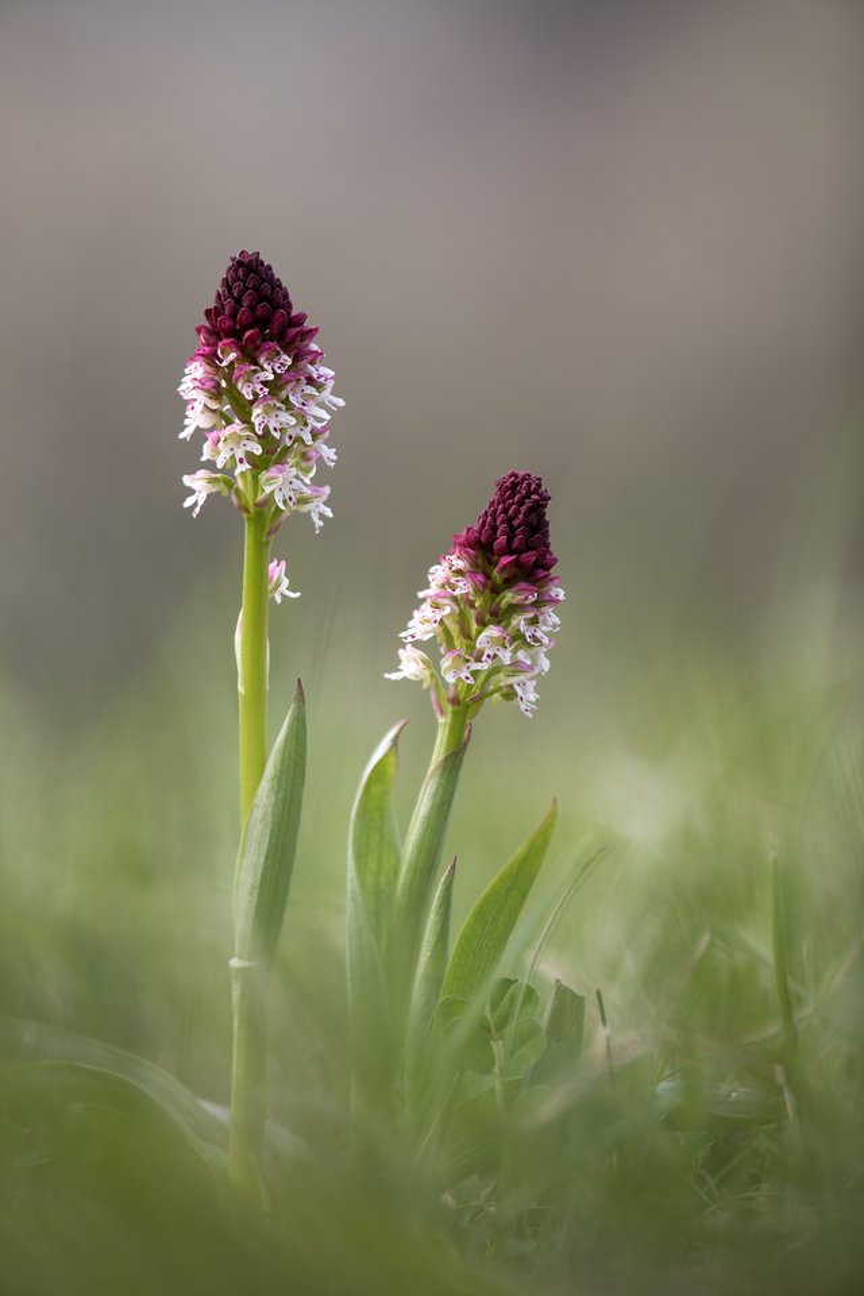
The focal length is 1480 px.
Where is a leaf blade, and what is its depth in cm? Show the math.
Location: (272, 843)
Opposite edges: (250, 961), (299, 681)
Apparent size = √((299 − 250)² + (961 − 681)²) = 284 px
Physical size ≈ 3.7 cm
Depth = focal length × physical size ÷ apparent size = 1480 × 3.7 ÷ 284 = 19.3 cm
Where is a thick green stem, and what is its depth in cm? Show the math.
Location: (251, 776)
Opposite edges: (251, 1198), (257, 517)
Apparent size = √((257 − 251)² + (1198 − 517)²) = 681 px
Physical size ≈ 8.8 cm
Depth = focal length × physical size ÷ apparent size = 1480 × 8.8 ÷ 681 = 19.1 cm
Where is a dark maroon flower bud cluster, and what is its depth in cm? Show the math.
Location: (253, 309)
Opposite edges: (216, 293), (313, 336)
Apparent size = √((313 − 216)² + (336 − 293)²) = 106 px
Physical size ≈ 1.4 cm
Depth = focal length × physical size ÷ apparent size = 1480 × 1.4 ÷ 106 = 19.5 cm
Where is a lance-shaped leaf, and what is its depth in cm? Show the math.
Location: (373, 910)
Opposite edges: (367, 1088), (400, 721)
Apparent size = √((400 − 367)² + (1088 − 721)²) = 368 px
Physical size ≈ 5.0 cm
Depth = focal length × physical size ÷ apparent size = 1480 × 5.0 ÷ 368 = 20.1 cm
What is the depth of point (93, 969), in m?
0.20
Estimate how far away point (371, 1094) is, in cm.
17.9
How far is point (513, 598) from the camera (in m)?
0.20
